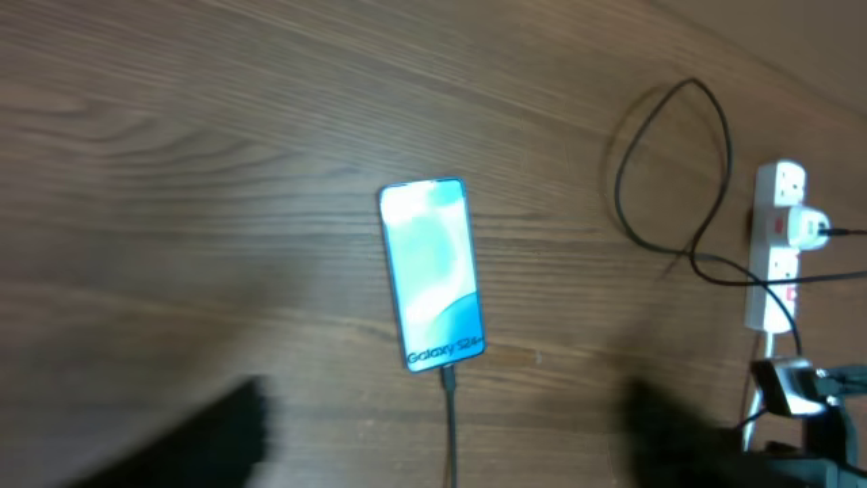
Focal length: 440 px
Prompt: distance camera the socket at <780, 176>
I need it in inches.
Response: Depth: 20.7 inches.

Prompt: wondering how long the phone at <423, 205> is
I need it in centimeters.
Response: I'd put the phone at <423, 205> at 15.6 centimeters.

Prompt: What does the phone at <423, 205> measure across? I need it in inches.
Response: The phone at <423, 205>: about 2.9 inches.

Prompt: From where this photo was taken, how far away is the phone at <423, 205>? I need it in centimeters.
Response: 36.8 centimeters or so.

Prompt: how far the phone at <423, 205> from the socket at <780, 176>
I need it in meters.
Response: approx 0.458 meters

